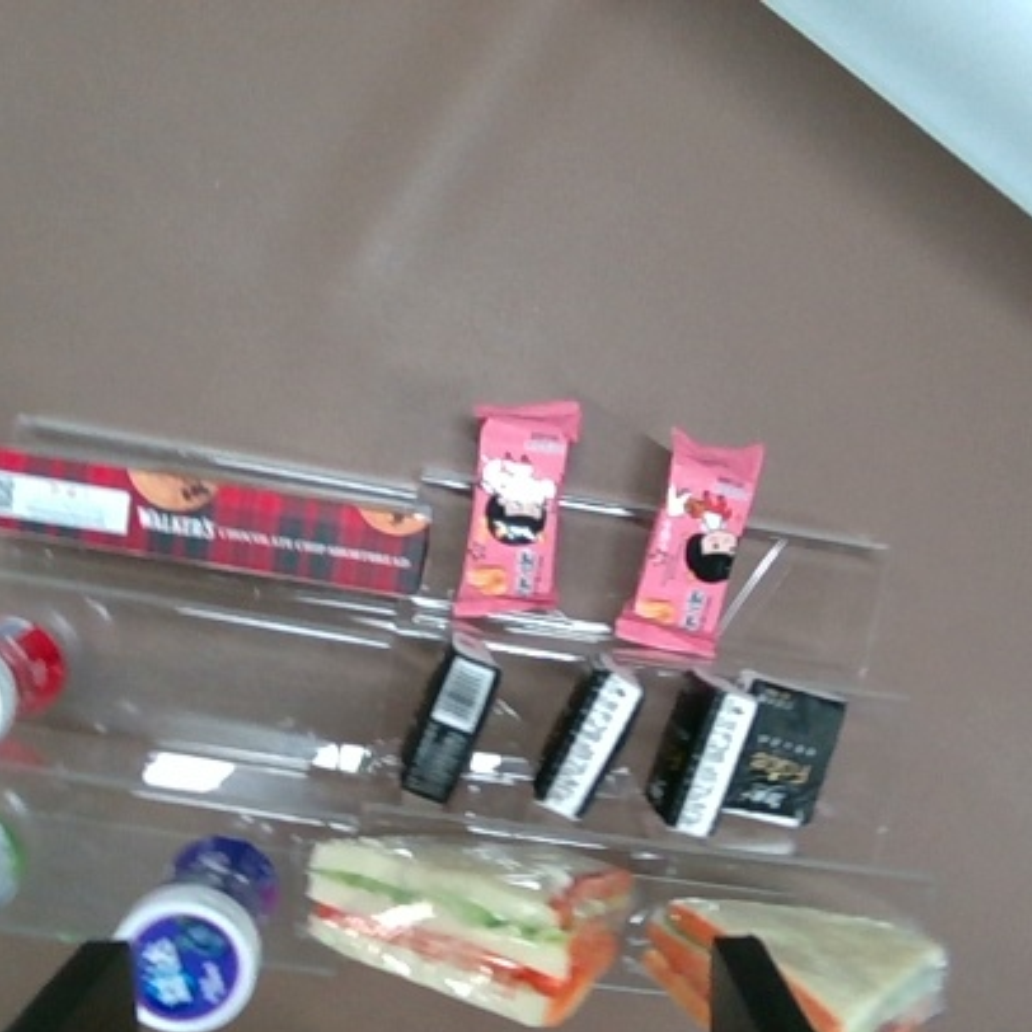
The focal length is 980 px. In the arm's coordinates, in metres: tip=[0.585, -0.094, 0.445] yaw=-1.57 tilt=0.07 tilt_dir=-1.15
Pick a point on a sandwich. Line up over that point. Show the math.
Sandwich: pixel (502, 926)
Going straight down, the gripper lands at: (436, 629)
Offset right in the image ~ 0.023 m
Offset up in the image ~ -0.091 m
Image right, in the arm's axes = (cos(yaw), sin(yaw)) = (cos(-1.57), sin(-1.57)) = (0.001, -1.000)
Image up, in the arm's axes = (-sin(yaw), cos(yaw)) = (1.000, 0.001)
Move = offset right * image right + offset up * image up = 0.023 * (0.001, -1.000) + (-0.091) * (1.000, 0.001) = (-0.091, -0.023) m
Goal = tip + move = (0.585, -0.094) + (-0.091, -0.023) = (0.494, -0.117) m
Distance to move = sqrt((-0.091)**2 + (-0.023)**2) = 0.094 m
Lined up already (within 0.02 m)? 0.094 >= 0.02, so no
